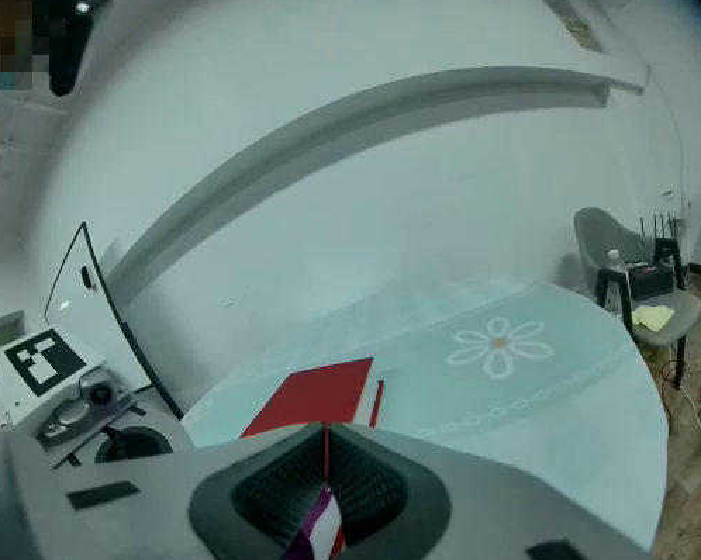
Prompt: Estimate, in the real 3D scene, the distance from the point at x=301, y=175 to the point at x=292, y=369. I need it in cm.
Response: approximately 73.7 cm

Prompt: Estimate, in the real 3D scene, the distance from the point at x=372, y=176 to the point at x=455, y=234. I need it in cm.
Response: approximately 40.7 cm

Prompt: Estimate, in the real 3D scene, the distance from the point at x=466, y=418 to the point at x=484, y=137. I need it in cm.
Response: approximately 108.4 cm

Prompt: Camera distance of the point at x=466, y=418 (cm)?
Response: approximately 18.1 cm

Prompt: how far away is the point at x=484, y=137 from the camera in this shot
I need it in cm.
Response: approximately 78.7 cm

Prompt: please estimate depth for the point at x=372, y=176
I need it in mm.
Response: approximately 823 mm

